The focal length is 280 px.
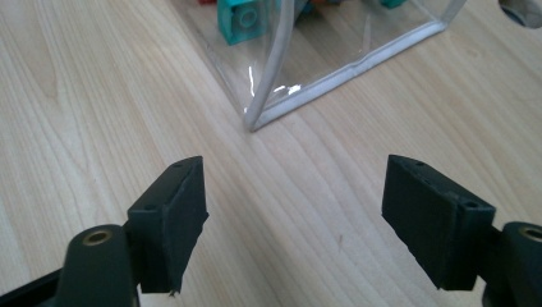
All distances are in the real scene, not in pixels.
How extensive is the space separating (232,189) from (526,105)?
0.801ft

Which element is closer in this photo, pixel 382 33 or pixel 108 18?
pixel 108 18

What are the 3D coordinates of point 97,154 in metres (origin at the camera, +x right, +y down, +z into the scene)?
(-0.097, 0.000, 0.155)

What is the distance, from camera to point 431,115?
8.01 inches

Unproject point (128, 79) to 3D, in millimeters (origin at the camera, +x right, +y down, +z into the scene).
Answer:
(-90, -47, 175)

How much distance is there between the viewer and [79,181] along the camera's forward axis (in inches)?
5.83

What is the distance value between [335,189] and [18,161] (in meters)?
0.176

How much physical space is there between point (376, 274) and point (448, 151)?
0.103 meters

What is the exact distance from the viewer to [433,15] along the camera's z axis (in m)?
0.246

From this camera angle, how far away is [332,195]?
168 mm

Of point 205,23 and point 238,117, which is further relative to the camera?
point 205,23

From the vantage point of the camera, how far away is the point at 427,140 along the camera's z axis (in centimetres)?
19.5

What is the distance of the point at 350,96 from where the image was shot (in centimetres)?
19.8

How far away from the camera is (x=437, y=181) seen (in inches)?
3.04

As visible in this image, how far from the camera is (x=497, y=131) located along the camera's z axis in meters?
0.208

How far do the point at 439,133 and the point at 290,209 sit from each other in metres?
0.124

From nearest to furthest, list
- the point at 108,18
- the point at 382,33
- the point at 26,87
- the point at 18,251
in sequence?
the point at 18,251 → the point at 26,87 → the point at 108,18 → the point at 382,33

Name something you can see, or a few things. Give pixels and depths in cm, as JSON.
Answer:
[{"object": "teal brick", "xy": [243, 19], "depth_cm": 18.8}, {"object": "bag", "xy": [307, 82], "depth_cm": 19.6}]
